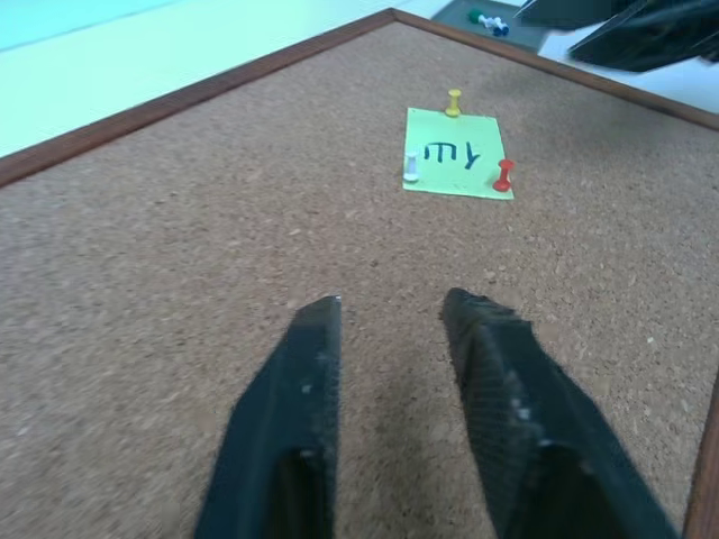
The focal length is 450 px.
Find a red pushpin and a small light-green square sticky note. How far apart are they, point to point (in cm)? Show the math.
Red pushpin: at (502, 185), depth ≈ 19.9 cm
Small light-green square sticky note: at (461, 151), depth ≈ 22.3 cm
Difference across the image ≈ 2.6 cm
Depth difference = 22.3 − 19.9 = 2.4 cm
Straight-line distance = √(difference across the image² + depth difference²) = √(2.6² + 2.4²) = 3.5 cm
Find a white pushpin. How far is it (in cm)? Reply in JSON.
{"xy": [410, 176], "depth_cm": 20.1}
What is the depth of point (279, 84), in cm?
25.7
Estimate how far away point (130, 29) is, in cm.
32.7
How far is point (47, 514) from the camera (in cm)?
10.7
